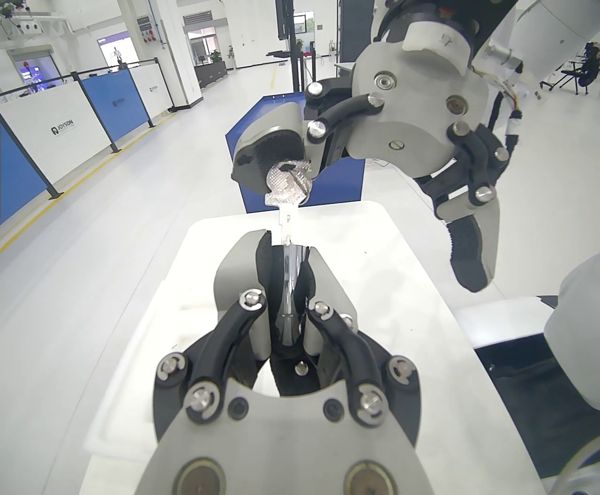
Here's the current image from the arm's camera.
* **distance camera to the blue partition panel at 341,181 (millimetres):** 704
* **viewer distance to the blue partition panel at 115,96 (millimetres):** 3561
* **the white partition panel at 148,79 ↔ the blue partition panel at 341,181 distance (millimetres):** 5851
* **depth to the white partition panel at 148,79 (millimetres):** 4412
